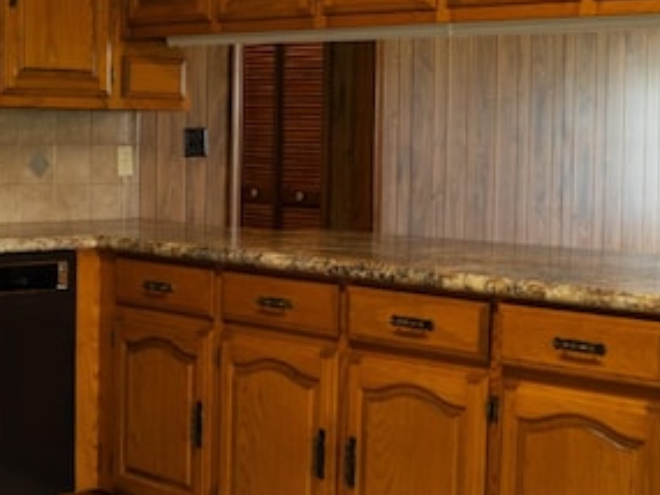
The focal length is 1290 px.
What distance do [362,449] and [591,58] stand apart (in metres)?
3.13

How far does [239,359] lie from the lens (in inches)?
145

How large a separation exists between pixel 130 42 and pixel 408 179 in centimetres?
200

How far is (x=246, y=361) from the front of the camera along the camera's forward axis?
144 inches

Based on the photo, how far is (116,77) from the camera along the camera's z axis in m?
4.44

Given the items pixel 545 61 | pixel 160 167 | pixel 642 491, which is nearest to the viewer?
pixel 642 491

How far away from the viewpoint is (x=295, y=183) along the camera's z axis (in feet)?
22.3

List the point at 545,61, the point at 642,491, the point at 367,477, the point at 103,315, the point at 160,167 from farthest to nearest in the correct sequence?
the point at 545,61, the point at 160,167, the point at 103,315, the point at 367,477, the point at 642,491

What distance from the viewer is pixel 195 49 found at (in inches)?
193

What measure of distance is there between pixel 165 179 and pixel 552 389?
229cm

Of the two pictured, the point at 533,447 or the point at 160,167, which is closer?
the point at 533,447

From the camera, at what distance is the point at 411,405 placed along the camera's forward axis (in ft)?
10.7

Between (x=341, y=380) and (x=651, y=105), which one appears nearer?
(x=341, y=380)

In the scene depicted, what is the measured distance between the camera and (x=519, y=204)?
5.95m

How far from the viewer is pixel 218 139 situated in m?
4.87

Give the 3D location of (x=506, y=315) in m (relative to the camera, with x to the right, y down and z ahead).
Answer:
(0.41, 0.16, 3.05)

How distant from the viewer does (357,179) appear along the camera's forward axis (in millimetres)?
6311

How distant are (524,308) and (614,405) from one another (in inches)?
11.8

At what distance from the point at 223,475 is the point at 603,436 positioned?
1259 millimetres

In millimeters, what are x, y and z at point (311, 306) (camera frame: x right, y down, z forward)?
(-51, 158, 3463)

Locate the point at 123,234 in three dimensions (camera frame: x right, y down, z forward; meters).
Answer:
(-0.66, -0.04, 4.06)

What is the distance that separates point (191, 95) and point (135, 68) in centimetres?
46

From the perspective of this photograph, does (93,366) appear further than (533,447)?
Yes
